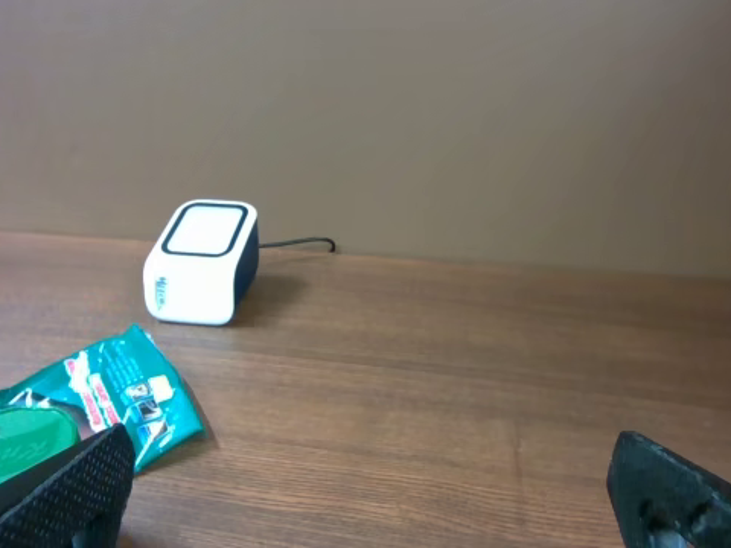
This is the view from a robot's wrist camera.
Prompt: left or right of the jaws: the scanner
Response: left

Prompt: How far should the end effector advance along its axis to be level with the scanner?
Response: 35.0 cm

